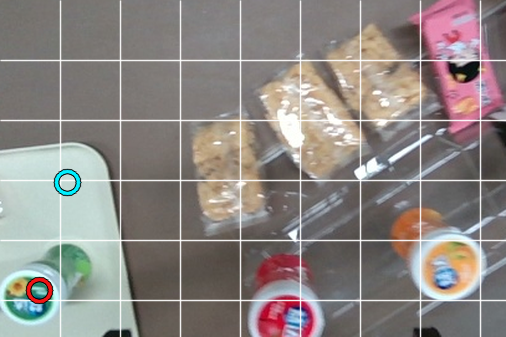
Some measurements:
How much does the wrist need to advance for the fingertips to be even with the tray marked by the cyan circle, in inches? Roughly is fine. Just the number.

14

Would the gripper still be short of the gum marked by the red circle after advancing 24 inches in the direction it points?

nope

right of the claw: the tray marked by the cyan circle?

nope

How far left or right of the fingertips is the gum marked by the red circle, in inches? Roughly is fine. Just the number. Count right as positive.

-9

